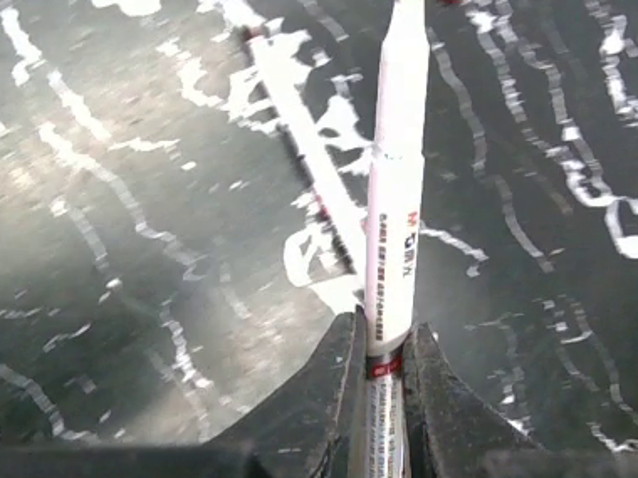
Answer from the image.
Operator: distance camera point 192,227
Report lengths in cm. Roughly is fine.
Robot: 24 centimeters.
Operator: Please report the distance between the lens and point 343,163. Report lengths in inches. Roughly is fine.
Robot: 10 inches.
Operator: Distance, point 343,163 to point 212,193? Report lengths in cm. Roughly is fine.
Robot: 5 centimeters.
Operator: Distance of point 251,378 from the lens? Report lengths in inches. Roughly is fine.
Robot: 10 inches.
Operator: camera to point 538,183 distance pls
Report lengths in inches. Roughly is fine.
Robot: 12 inches.
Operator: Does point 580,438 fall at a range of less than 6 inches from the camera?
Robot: No.
